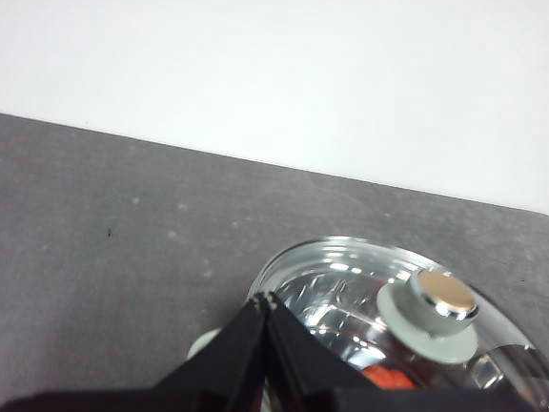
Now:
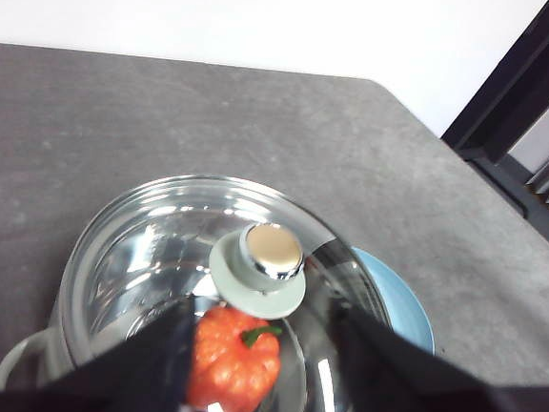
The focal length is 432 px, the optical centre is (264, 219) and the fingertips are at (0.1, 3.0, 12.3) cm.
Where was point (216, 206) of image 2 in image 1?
[382, 274]
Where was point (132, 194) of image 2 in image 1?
[309, 243]
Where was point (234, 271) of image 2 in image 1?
[403, 310]
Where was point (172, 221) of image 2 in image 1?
[340, 282]
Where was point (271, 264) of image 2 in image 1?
[441, 301]
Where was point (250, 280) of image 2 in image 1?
[419, 317]
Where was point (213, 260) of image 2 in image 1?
[381, 301]
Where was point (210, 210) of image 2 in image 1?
[375, 277]
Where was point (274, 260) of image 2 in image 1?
[445, 299]
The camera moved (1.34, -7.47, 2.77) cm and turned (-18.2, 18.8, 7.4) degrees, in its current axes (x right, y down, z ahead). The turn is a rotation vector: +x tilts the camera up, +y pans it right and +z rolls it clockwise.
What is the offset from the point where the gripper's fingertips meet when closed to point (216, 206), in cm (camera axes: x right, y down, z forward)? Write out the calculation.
In image 1: (382, 274)
Lens distortion: small
With the camera's turn undone = (382, 274) rotated by (18.2, -18.8, -7.4) degrees = (234, 129)
Parallax in y = 129 - 206 = -77 px
Pixels from centre = 129 - 219 = -90 px
Depth = (focal length * move down - pixels from centre * move ahead) / parallax = (432 * (-7.47) - (-90) * 2.77) / (-77) = (-3227.04 - (-249.3)) / (-77) = -2977.74 / (-77) = 38.7 cm
Right of the camera = (x - centre x) * depth / focal length = (216 - 264) * 38.7 / 432 = -4.3 cm
Down from the camera = (y - centre y) * depth / focal length = (206 - 219) * 38.7 / 432 = -1.2 cm
Offset = (right, down, depth) - fingertips = (-4.3, -1.2, 38.7) - (0.1, 3.0, 12.3) = (-4.4, -4.2, 26.4) cm
Would the fingertips close on that exact spot? no
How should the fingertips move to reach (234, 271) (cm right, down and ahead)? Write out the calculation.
In image 1: (403, 310)
Lens distortion: small
With the camera's turn undone = (403, 310) rotated by (18.2, -18.8, -7.4) degrees = (256, 161)
Parallax in y = 161 - 271 = -110 px
Pixels from centre = 161 - 219 = -58 px
Depth = (focal length * move down - pixels from centre * move ahead) / parallax = (432 * (-7.47) - (-58) * 2.77) / (-110) = (-3227.04 - (-160.66)) / (-110) = -3066.38 / (-110) = 27.9 cm
Right of the camera = (x - centre x) * depth / focal length = (234 - 264) * 27.9 / 432 = -1.9 cm
Down from the camera = (y - centre y) * depth / focal length = (271 - 219) * 27.9 / 432 = 3.4 cm
Offset = (right, down, depth) - fingertips = (-1.9, 3.4, 27.9) - (0.1, 3.0, 12.3) = (-2.0, 0.4, 15.6) cm
Would the fingertips close on that exact spot? no
